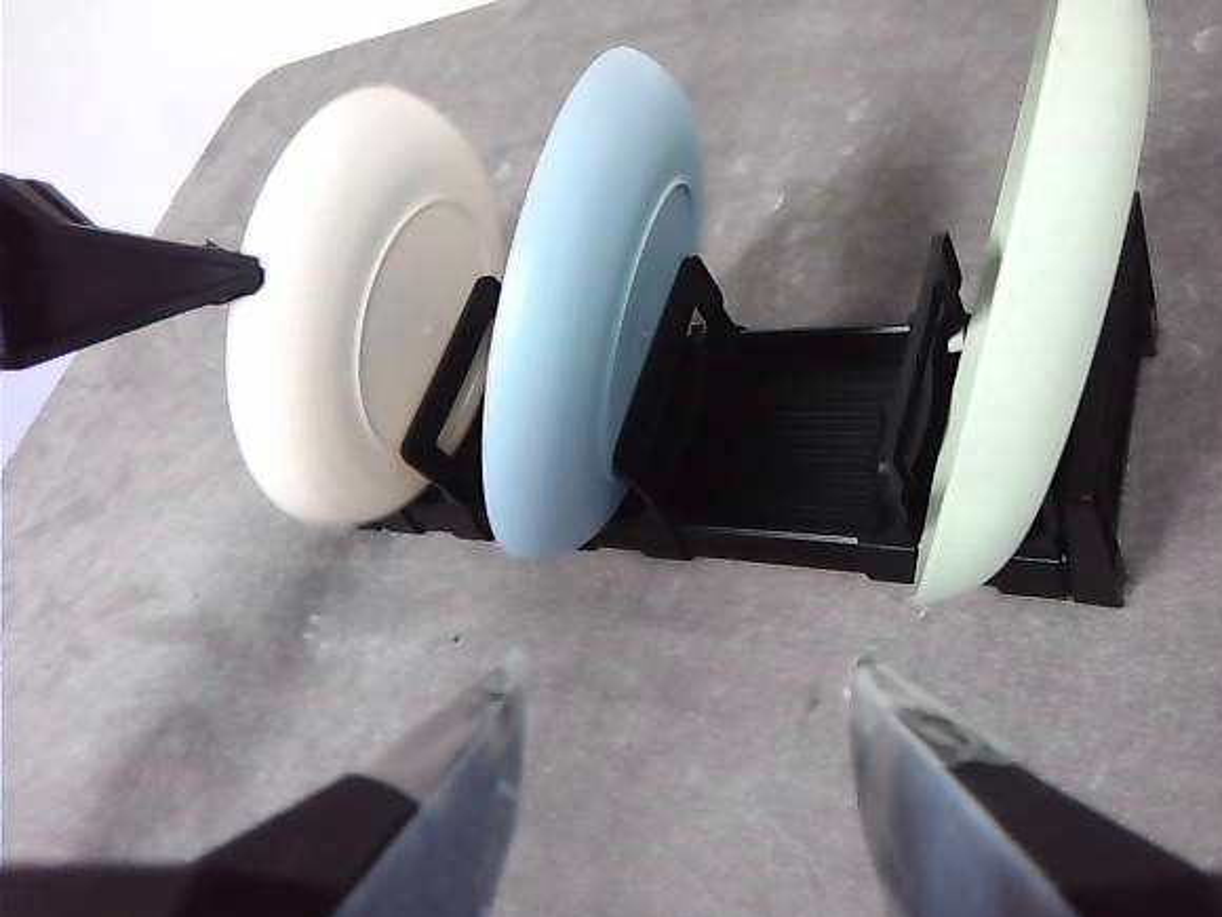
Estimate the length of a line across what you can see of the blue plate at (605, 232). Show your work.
True span ≈ 18.0 cm
Edges: (516, 552), (656, 64)
Span in pixels = √((656 − 516)² + (552 − 64)²) = 508 px
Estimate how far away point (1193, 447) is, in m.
0.350
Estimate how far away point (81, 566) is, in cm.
66.6
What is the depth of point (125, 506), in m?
0.677
